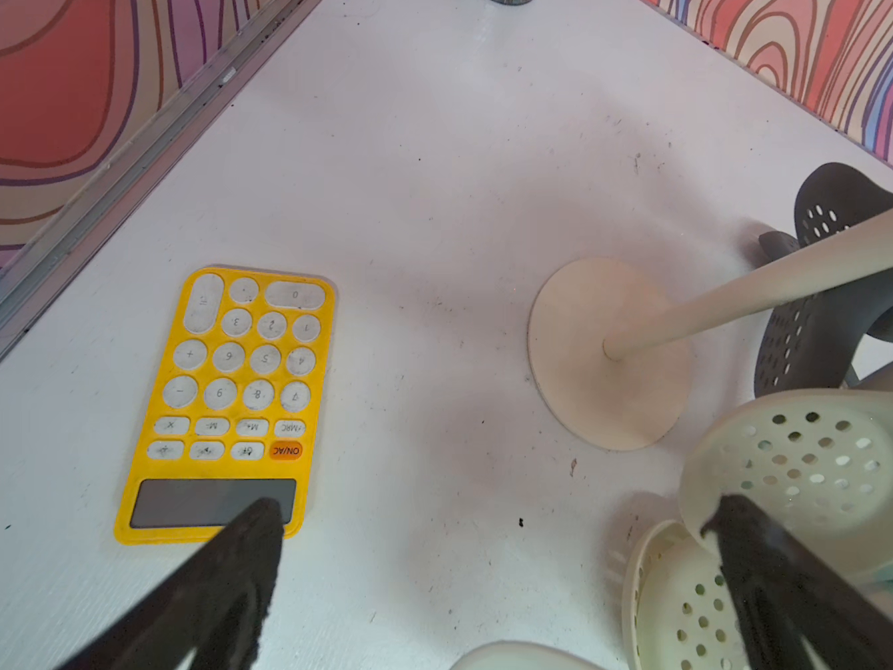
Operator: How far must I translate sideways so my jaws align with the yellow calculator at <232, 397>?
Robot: 14.8 cm left
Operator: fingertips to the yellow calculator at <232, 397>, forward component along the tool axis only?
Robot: 13.1 cm
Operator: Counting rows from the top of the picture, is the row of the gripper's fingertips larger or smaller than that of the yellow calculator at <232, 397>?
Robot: larger
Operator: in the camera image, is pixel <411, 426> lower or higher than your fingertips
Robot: higher
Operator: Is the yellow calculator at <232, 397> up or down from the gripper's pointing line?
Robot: down
